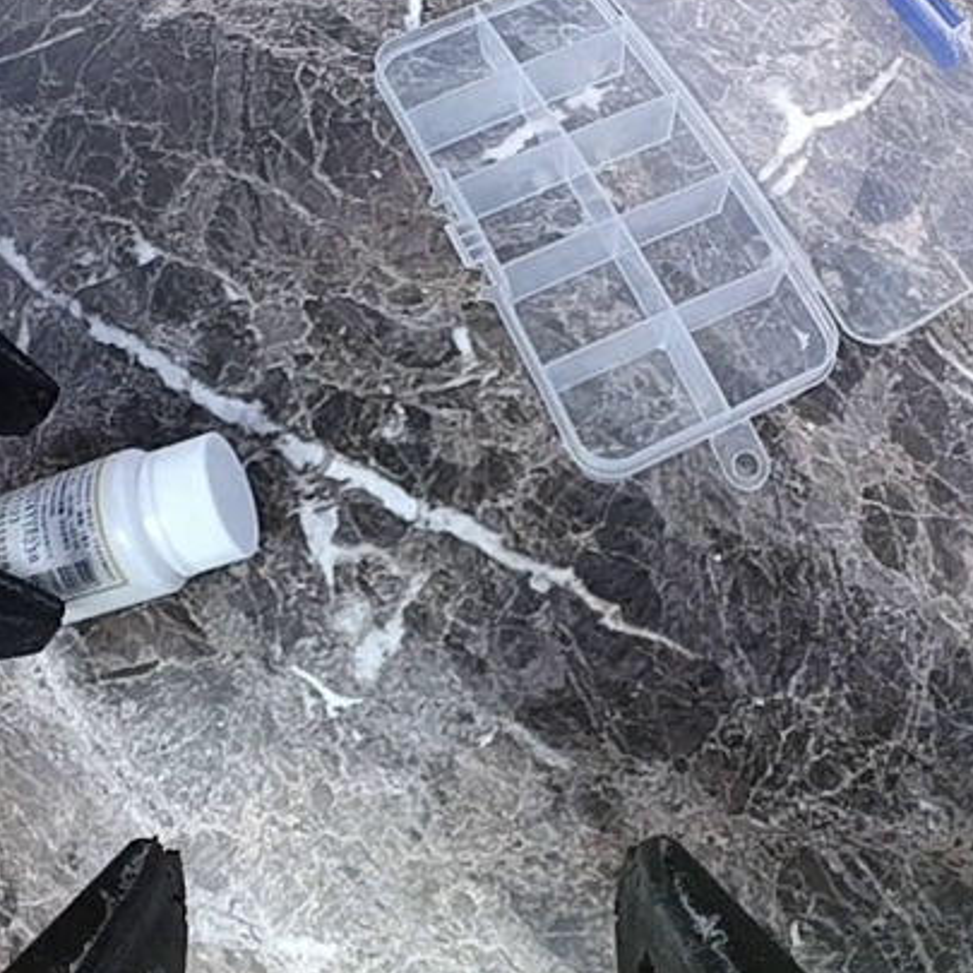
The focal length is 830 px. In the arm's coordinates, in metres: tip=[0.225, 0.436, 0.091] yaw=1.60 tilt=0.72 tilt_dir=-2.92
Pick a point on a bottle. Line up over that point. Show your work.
Bottle: at (121, 524)
Spot straight below the gripper: (464, 797)
Gap right in the picture ≈ -0.066 m
Gap up in the picture ≈ 0.056 m
Picture right, in the arm's axes = (cos(yaw), sin(yaw)) = (cos(1.60), sin(1.60)) = (-0.029, 1.000)
Picture up, in the arm's axes = (-sin(yaw), cos(yaw)) = (-1.000, -0.029)
Move = gap right × picture right + gap up × picture up = -0.066 × (-0.029, 1.000) + 0.056 × (-1.000, -0.029) = (-0.054, -0.068) m
Target = tip + move = (0.225, 0.436) + (-0.054, -0.068) = (0.171, 0.368) m
Distance to move = √((-0.054)² + (-0.068)²) = 0.087 m
Lined up already (within 0.02 m)? 0.087 ≥ 0.02, so no
